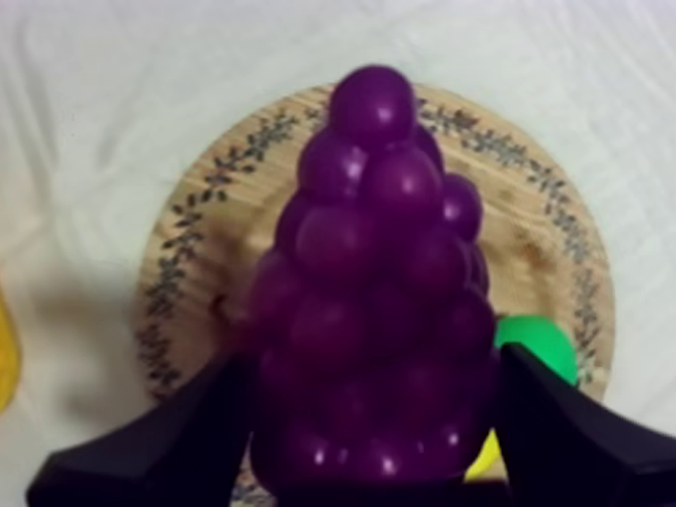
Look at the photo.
How far from the camera would you say the point at (185, 287) is? Report lengths in inches. Reply in plain English.
The distance between the lens and the point at (185, 287) is 12.7 inches.
Say the depth of the point at (228, 240). Report lengths in inches. Reply in plain English.
From the look of it, the point at (228, 240) is 12.9 inches from the camera.
From the camera, how far is the point at (537, 380)? Report lengths in inches. Reply in plain English.
The distance between the lens and the point at (537, 380) is 4.0 inches.
Distance of the point at (564, 302) relative to the point at (228, 240)? Report lengths in inches. Reply in plain English.
The segment joining the point at (228, 240) and the point at (564, 302) has a length of 9.1 inches.
Checking: how far is the point at (404, 61) from my camera right now? Report lengths in inches. Reply in plain English.
Looking through the camera, the point at (404, 61) is about 14.1 inches away.
Tell me the distance from the camera to the point at (65, 258). Report lengths in inches. Reply in plain English.
Relative to the camera, the point at (65, 258) sits at a depth of 12.8 inches.
Are the camera and the point at (564, 302) more than 20 inches apart? (yes/no)
No.
